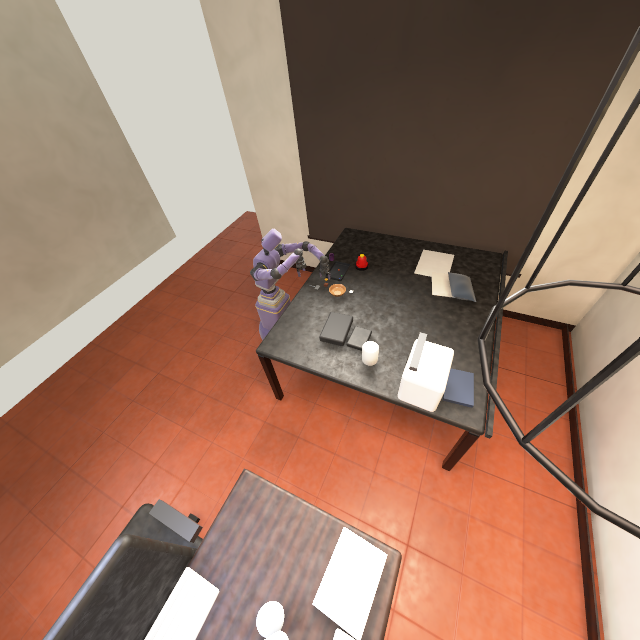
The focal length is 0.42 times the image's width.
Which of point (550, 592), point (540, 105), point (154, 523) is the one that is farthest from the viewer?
point (540, 105)

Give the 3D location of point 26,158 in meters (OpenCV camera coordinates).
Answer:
(-2.927, -1.611, 2.890)

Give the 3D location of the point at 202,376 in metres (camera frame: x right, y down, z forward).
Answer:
(-1.146, 0.551, 2.827)

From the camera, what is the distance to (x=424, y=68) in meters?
1.919

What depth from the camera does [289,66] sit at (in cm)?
224.1

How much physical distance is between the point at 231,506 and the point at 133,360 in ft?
7.534

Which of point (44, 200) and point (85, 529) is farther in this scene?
point (44, 200)

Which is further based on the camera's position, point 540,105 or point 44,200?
point 44,200

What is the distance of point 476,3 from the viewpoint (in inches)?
64.37

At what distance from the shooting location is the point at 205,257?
4.207 meters

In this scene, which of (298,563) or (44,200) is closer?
(298,563)

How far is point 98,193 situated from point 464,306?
427.2cm

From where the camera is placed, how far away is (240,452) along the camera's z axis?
2.310m

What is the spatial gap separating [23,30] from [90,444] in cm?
379.1

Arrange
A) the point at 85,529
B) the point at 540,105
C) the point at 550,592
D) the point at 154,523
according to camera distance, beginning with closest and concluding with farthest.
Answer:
the point at 154,523, the point at 550,592, the point at 540,105, the point at 85,529

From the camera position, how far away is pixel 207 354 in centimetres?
300.4

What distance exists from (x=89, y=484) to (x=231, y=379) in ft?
4.226

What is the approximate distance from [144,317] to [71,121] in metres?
2.217

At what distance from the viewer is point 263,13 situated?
2.087 m

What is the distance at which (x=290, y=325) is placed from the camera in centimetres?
219.1

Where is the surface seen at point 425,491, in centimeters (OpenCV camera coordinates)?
(73.6, 119.7, 202.2)

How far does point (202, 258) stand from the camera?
4.196 m

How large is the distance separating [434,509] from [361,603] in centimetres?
105.4
